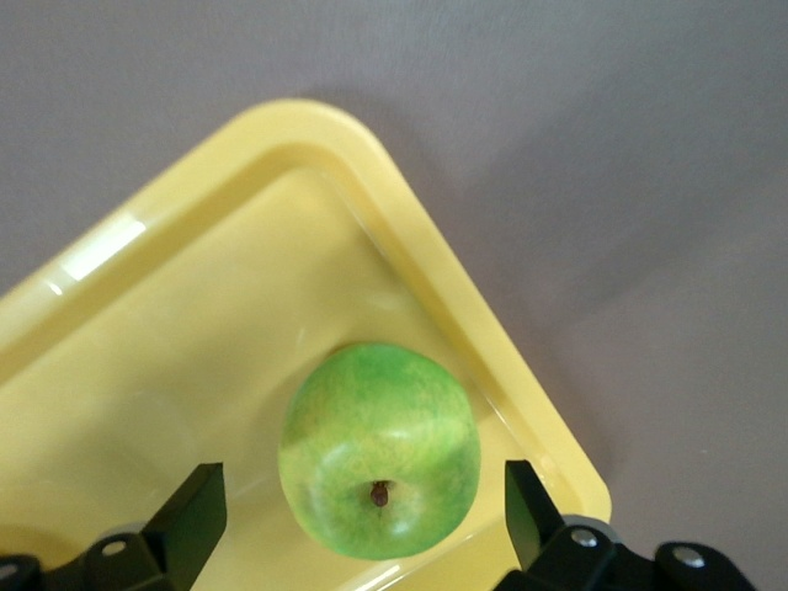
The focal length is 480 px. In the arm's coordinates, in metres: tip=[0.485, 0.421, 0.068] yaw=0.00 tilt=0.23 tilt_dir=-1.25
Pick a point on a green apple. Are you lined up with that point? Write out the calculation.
Green apple: pixel (378, 446)
Going straight down, the gripper lands at: (365, 470)
Error right in the picture ≈ 0.005 m
Error up in the picture ≈ 0.010 m
Picture right, in the arm's axes = (cos(yaw), sin(yaw)) = (cos(0.00), sin(0.00)) = (1.000, 0.000)
Picture up, in the arm's axes = (-sin(yaw), cos(yaw)) = (0.000, 1.000)
Move = error right × picture right + error up × picture up = 0.005 × (1.000, 0.000) + 0.010 × (0.000, 1.000) = (0.005, 0.010) m
Goal = tip + move = (0.485, 0.421) + (0.005, 0.010) = (0.490, 0.431) m
Length of the move = √(0.005² + 0.010²) = 0.011 m
Lined up (within 0.02 m)? 0.011 < 0.02, so yes
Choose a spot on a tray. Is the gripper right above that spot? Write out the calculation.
Tray: pixel (160, 345)
Going straight down, the gripper lands at: (365, 470)
Error right in the picture ≈ -0.088 m
Error up in the picture ≈ 0.023 m
Picture right, in the arm's axes = (cos(yaw), sin(yaw)) = (cos(0.00), sin(0.00)) = (1.000, 0.000)
Picture up, in the arm's axes = (-sin(yaw), cos(yaw)) = (0.000, 1.000)
Move = error right × picture right + error up × picture up = -0.088 × (1.000, 0.000) + 0.023 × (0.000, 1.000) = (-0.088, 0.023) m
Goal = tip + move = (0.485, 0.421) + (-0.088, 0.023) = (0.397, 0.444) m
Length of the move = √((-0.088)² + 0.023²) = 0.091 m
Lined up (within 0.02 m)? 0.091 ≥ 0.02, so no
